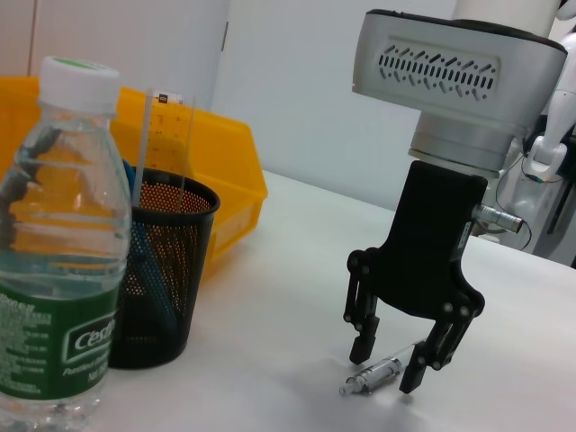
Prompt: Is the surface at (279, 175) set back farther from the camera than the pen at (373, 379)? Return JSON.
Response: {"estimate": true}

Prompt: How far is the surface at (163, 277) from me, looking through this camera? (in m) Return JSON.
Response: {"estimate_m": 0.319}

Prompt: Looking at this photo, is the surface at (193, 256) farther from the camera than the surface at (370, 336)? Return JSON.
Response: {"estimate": false}

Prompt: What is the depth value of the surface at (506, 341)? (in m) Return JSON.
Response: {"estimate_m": 0.491}

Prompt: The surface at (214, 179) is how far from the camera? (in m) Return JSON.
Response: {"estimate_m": 0.533}

